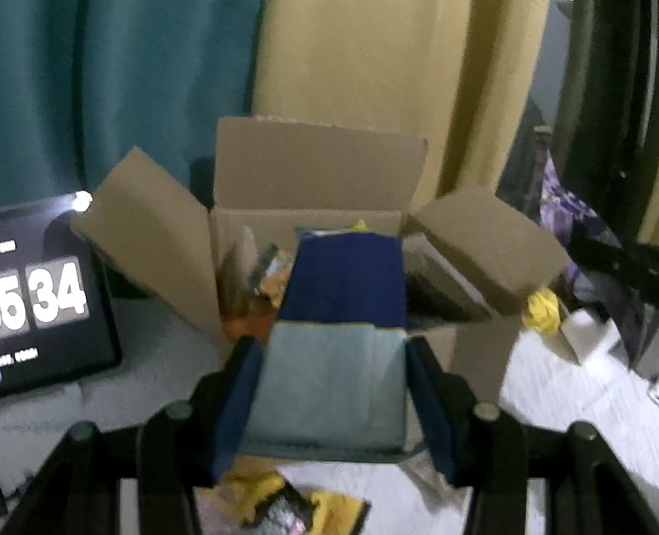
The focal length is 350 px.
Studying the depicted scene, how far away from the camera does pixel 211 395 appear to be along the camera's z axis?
86 mm

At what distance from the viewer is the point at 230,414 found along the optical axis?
0.277 ft

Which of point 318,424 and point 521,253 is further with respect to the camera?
point 521,253

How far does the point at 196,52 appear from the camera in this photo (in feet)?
1.004

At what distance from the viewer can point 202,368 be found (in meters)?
0.330

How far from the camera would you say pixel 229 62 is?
0.326 metres

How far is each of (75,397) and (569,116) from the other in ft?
4.699

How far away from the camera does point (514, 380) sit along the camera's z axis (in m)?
0.375

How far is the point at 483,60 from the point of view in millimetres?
375

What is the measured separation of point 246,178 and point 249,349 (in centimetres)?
29.7

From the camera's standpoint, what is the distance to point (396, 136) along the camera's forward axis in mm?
391

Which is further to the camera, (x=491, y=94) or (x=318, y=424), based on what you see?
(x=491, y=94)

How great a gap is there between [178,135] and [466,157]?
381mm

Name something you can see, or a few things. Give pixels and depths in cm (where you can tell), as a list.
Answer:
- open cardboard box (310, 216): 42.4 cm
- tablet clock (8, 312)
- dark blue snack box (343, 289): 13.9 cm

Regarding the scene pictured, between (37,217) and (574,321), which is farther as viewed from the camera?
(574,321)

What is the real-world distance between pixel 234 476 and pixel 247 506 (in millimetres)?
26

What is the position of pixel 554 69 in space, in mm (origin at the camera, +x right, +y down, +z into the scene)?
(778, -677, 860)

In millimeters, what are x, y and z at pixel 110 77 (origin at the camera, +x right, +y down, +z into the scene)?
(-194, -167, 227)
